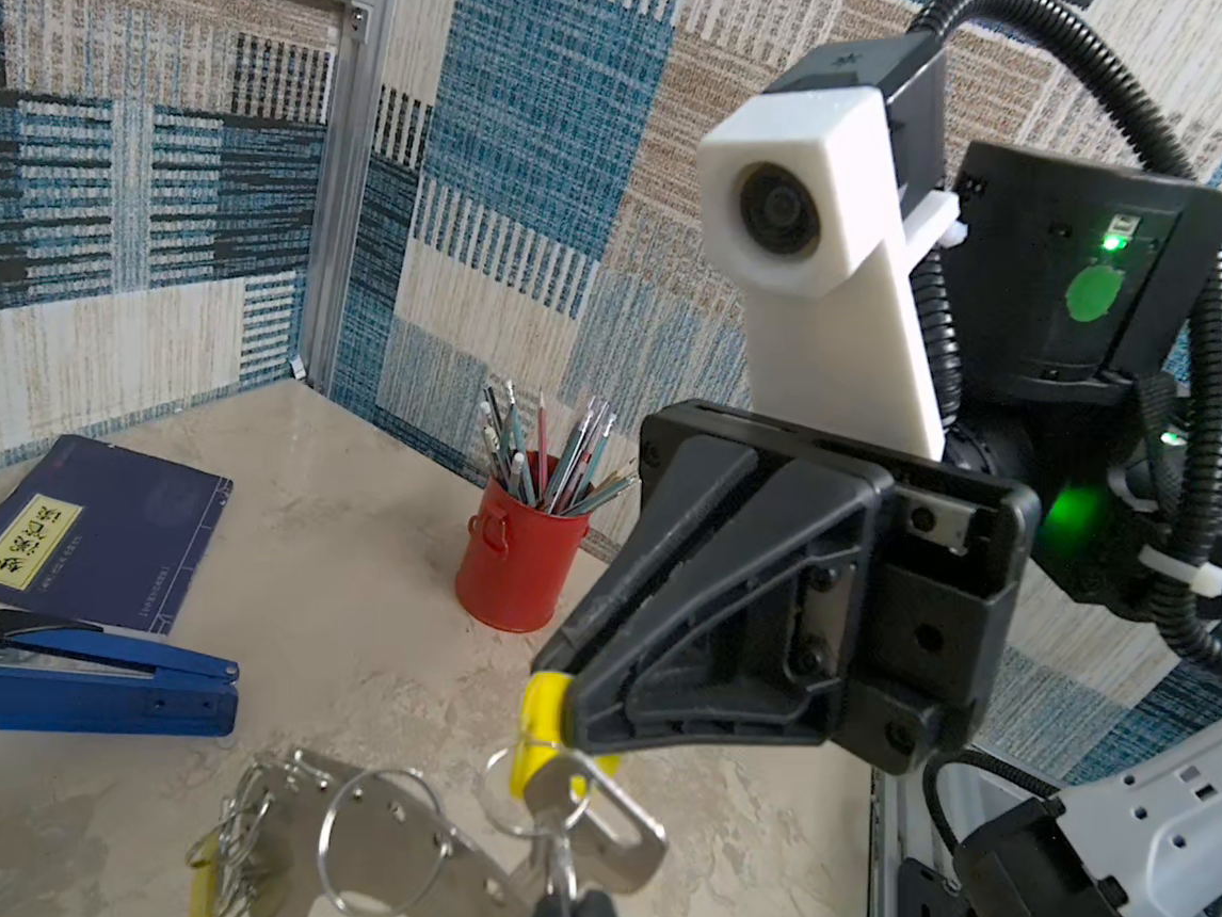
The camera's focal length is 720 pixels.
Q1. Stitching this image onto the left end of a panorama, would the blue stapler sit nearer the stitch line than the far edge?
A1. no

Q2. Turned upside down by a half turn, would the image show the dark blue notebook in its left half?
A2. no

